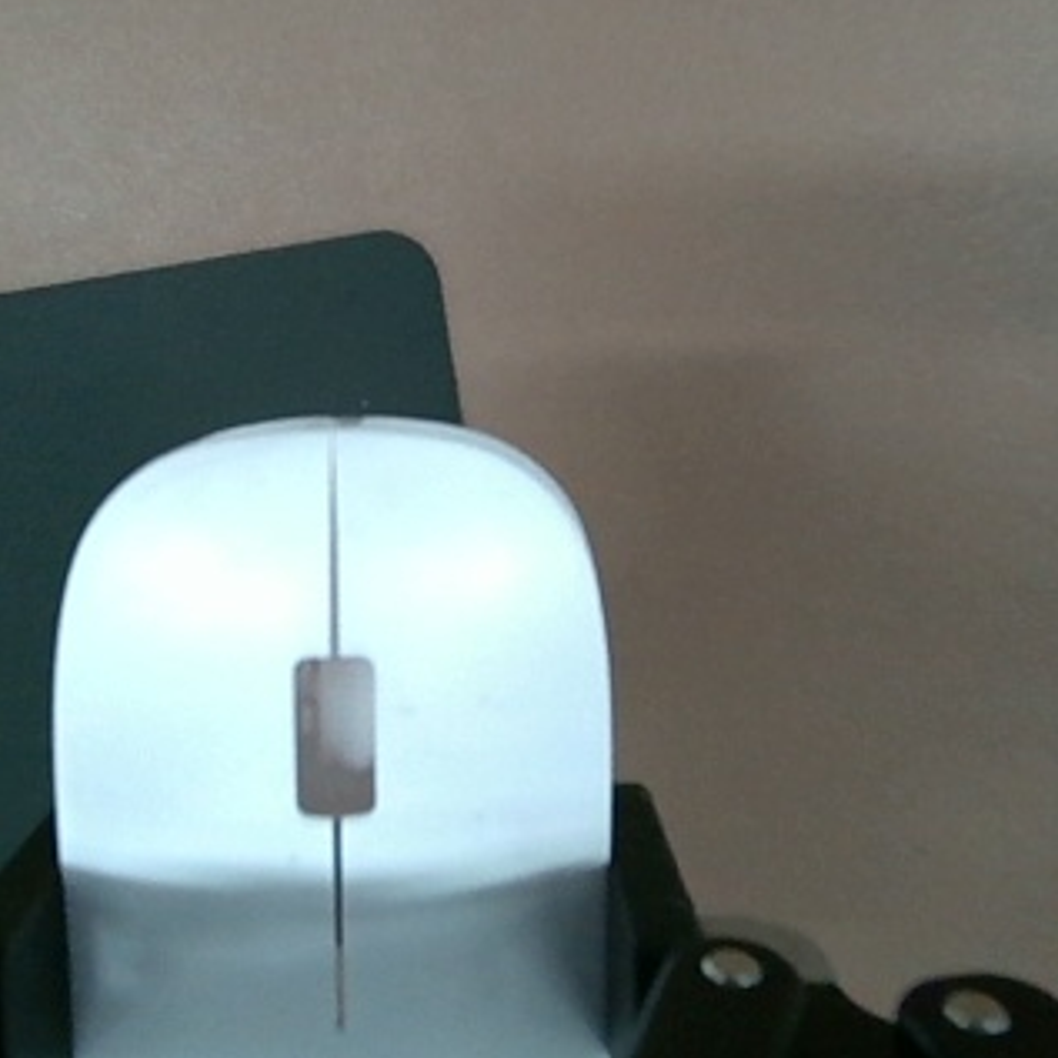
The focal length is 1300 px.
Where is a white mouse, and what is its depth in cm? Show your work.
Location: (332, 672)
Endpoints: (58, 804), (609, 804)
Apparent size = 609 − 58 = 551 px
Real size ≈ 5.6 cm
Distance from the camera = focal length × real size ÷ apparent size = 1300 × 5.6 ÷ 551 = 13.2 cm
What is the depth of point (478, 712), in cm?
13.1
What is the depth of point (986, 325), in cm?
24.7
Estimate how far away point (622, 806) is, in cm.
15.0
